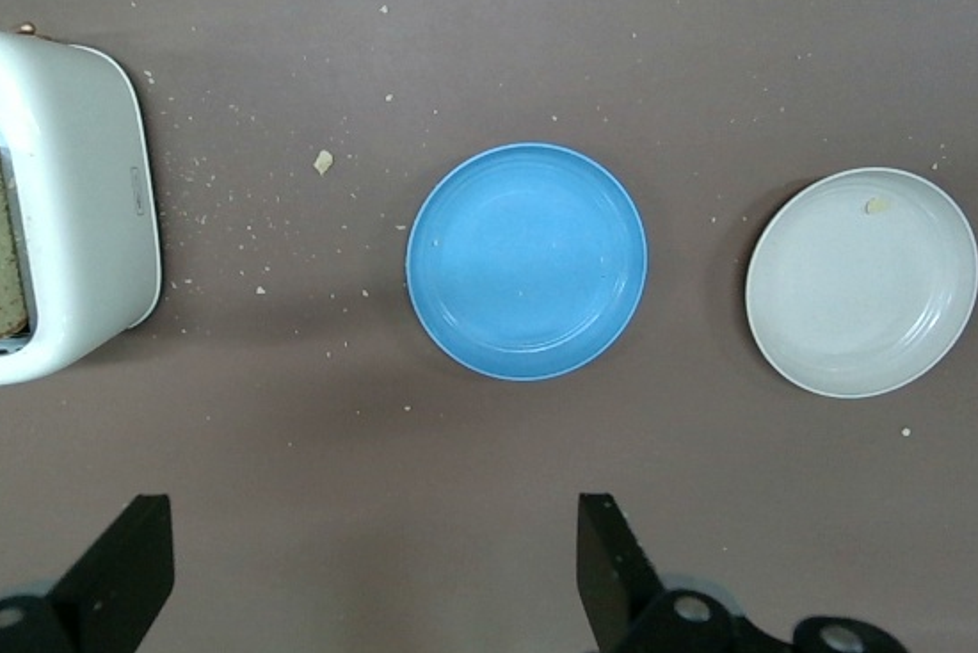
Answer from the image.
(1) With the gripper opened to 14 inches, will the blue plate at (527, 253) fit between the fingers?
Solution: Yes.
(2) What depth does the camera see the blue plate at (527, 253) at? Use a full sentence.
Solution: Measured from the camera, the blue plate at (527, 253) is 22.9 inches away.
